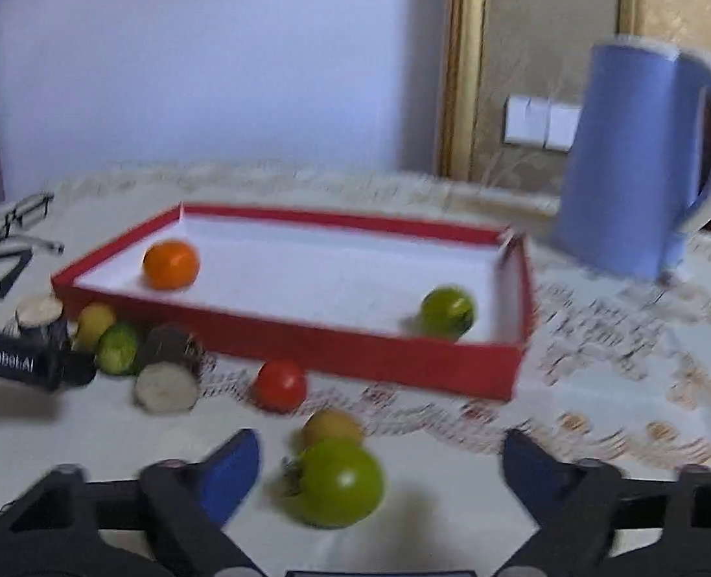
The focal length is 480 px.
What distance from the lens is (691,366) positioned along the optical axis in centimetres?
27.3

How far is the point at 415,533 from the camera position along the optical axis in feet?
0.550

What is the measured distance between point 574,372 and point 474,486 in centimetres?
11.9

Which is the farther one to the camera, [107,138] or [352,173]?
[107,138]

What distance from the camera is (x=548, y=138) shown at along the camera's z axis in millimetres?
893

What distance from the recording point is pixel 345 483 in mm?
161

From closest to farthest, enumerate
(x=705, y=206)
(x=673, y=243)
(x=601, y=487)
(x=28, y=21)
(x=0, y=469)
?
(x=601, y=487) < (x=0, y=469) < (x=705, y=206) < (x=673, y=243) < (x=28, y=21)

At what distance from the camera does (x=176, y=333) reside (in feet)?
0.782

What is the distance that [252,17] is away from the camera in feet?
3.080

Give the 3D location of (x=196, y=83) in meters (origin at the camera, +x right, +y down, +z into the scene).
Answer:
(-0.367, -0.472, 1.005)

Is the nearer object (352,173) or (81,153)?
(352,173)

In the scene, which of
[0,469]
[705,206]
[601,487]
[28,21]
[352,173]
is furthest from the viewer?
[28,21]

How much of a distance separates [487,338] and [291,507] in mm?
173

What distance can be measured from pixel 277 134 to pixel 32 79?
0.734m

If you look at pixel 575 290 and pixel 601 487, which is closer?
pixel 601 487

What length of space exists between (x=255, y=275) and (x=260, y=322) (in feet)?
0.425

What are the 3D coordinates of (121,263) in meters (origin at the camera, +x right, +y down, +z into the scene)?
(-0.194, -0.023, 0.371)

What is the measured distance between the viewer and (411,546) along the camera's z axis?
16.2 cm

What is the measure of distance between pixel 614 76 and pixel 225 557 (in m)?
0.467

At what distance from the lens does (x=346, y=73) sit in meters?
0.974

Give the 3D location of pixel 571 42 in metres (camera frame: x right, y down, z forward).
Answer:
(0.422, -0.503, 0.817)

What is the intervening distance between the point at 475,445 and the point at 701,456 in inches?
4.98

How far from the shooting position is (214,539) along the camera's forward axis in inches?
2.52
